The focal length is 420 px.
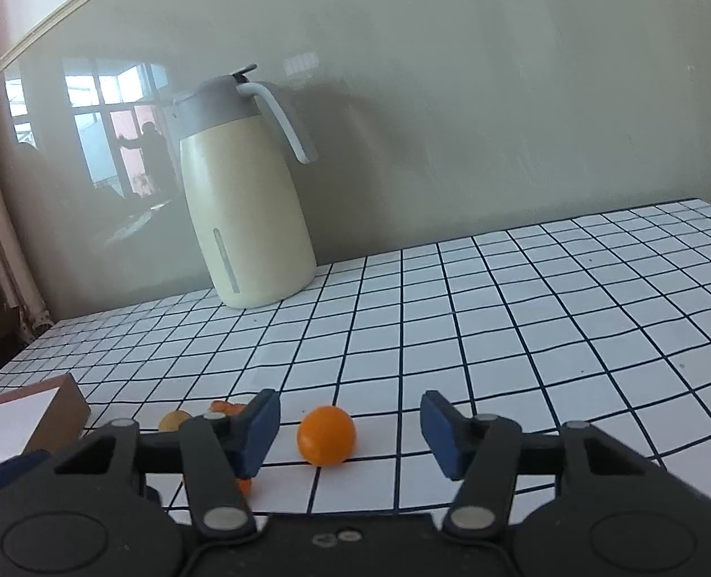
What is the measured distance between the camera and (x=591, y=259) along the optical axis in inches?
15.38

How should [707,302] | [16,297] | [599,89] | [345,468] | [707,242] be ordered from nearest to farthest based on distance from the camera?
1. [345,468]
2. [707,302]
3. [707,242]
4. [599,89]
5. [16,297]

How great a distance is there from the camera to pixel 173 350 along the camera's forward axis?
1.443 ft

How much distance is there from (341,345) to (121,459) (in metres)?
0.297

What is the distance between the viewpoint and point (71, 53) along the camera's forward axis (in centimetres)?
51.5

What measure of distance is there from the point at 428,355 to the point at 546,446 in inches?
9.46

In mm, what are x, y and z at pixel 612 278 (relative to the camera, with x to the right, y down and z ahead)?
(244, -11, 346)

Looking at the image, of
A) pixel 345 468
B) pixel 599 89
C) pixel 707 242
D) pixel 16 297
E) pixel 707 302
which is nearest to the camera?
pixel 345 468

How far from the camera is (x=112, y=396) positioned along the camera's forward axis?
1.205 feet

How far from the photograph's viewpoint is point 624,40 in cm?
42.7

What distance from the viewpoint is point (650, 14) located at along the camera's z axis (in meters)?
0.400

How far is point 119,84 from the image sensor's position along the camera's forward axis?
1.753 feet

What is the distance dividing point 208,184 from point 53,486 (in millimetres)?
434

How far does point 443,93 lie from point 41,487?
1.846ft

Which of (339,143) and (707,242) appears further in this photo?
(339,143)

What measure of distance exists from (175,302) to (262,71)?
14.00 inches

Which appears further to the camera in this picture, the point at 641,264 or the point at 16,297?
the point at 16,297

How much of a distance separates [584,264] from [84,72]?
78.2 centimetres

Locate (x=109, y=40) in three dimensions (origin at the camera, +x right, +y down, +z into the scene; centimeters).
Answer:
(-39.5, -40.5, 50.4)

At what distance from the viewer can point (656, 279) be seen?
0.319m

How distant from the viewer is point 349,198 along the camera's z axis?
0.571 meters

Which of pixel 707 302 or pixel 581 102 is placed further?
pixel 581 102

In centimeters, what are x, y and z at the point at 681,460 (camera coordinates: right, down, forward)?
(16.9, 8.8, 15.4)
